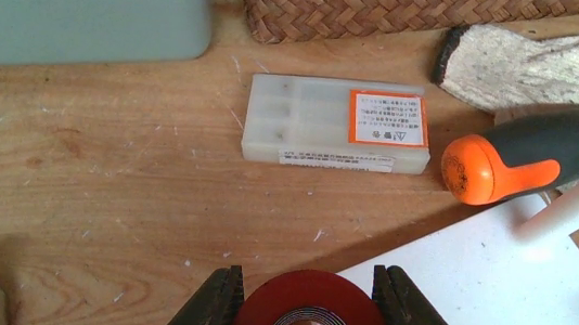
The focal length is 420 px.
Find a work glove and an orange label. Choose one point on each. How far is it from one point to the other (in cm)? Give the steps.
Work glove: at (538, 64), depth ≈ 25.7 cm
Orange label: at (388, 119), depth ≈ 22.7 cm
Offset in the image plane ≈ 10.4 cm
Depth offset = 25.7 − 22.7 = 3.0 cm
Distance = √(offset in the image plane² + depth offset²) = √(10.4² + 3.0²) = 10.8 cm
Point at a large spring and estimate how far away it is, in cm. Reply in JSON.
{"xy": [309, 295], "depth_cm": 8.6}
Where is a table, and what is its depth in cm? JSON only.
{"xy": [94, 189], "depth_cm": 21.8}
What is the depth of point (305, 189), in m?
0.22
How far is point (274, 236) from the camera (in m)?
0.21
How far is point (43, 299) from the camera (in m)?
0.19
